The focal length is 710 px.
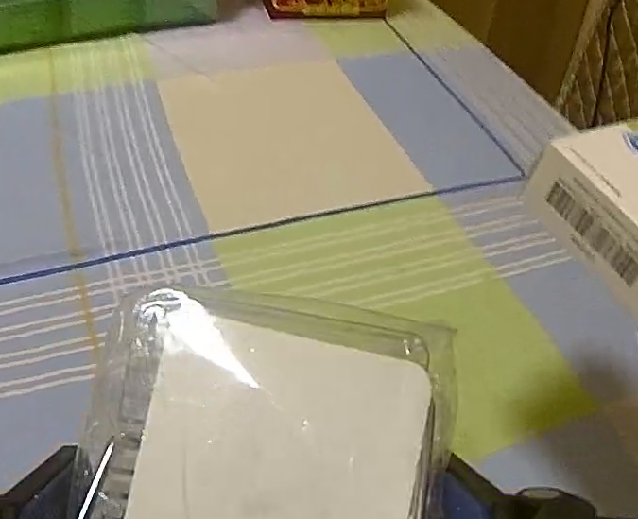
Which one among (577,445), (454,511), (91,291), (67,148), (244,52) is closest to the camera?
(454,511)

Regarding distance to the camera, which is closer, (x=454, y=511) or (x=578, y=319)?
(x=454, y=511)

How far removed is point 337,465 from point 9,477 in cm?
20.1

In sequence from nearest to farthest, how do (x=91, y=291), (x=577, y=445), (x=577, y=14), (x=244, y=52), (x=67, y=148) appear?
(x=577, y=445)
(x=91, y=291)
(x=67, y=148)
(x=244, y=52)
(x=577, y=14)

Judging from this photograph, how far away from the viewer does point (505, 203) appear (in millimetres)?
445

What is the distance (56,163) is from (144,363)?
1.082 ft

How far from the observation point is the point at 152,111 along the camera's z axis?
47.4cm

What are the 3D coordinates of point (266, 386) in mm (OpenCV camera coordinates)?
(-10, 23, 129)

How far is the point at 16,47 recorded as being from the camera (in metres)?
0.514

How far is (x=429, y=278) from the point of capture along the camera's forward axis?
0.387 metres

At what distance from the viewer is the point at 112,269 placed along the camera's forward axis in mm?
362

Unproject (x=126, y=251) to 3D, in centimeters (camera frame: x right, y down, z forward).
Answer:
(-10.4, -0.5, 37.3)

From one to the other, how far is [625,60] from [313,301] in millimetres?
762

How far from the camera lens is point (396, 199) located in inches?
17.08

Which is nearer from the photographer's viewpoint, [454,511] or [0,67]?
[454,511]

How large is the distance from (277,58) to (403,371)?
0.449 metres

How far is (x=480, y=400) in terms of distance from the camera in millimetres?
329

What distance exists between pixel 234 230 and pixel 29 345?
133mm

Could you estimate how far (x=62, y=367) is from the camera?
31.3 centimetres

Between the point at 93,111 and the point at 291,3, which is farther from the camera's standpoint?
the point at 291,3

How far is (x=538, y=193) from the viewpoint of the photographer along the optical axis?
0.197 m

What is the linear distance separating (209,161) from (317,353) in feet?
1.060

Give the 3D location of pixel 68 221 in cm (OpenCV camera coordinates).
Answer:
(-14.2, -2.2, 38.4)
